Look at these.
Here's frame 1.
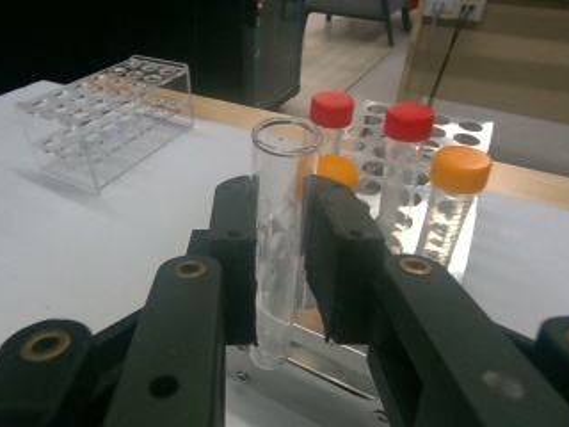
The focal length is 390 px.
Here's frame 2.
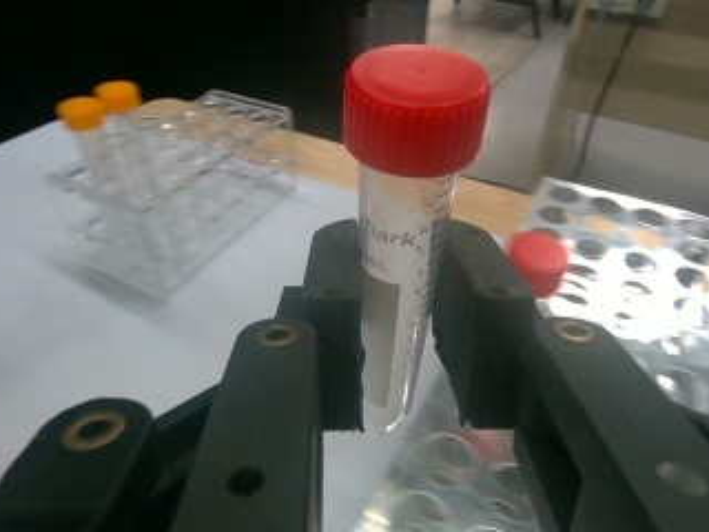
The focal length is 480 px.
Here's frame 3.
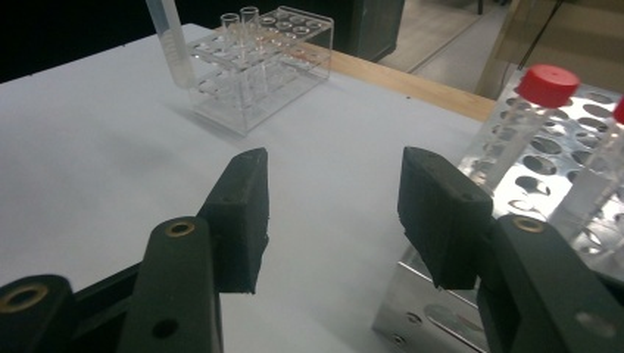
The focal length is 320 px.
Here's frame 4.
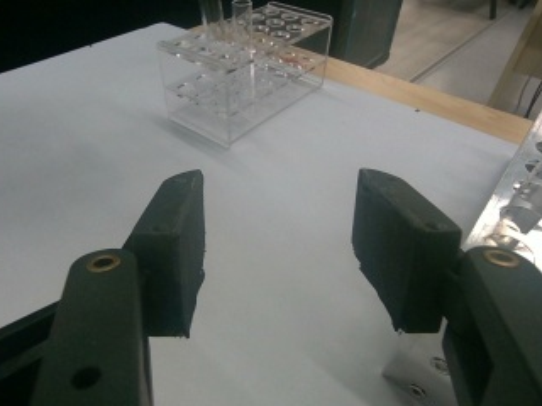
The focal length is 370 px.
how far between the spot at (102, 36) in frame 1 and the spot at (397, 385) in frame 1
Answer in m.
1.220

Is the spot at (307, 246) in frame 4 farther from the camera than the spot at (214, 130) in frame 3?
no

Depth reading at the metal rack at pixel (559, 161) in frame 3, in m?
0.191

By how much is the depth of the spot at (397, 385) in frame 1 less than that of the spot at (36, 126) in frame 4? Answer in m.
0.261

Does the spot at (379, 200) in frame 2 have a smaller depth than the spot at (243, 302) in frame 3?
yes

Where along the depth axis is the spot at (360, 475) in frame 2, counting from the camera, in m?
0.232

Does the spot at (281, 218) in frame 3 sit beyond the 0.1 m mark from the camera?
yes

